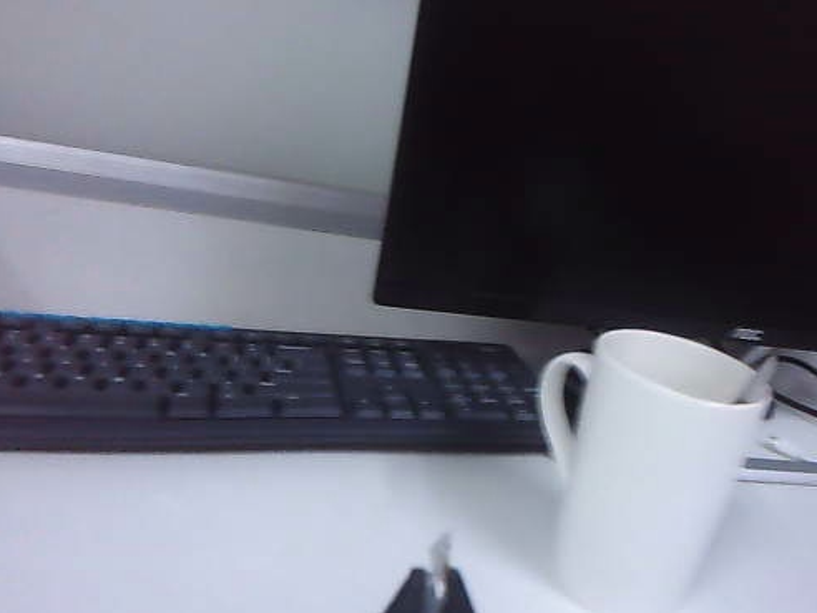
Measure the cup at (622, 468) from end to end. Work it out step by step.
True size ≈ 13.9 cm
Opposite edges: (568, 597), (678, 337)
Size in pixels = √((678 − 568)² + (597 − 337)²) = 282 px
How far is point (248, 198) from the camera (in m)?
0.587
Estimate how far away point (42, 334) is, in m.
0.442
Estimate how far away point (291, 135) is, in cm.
59.8
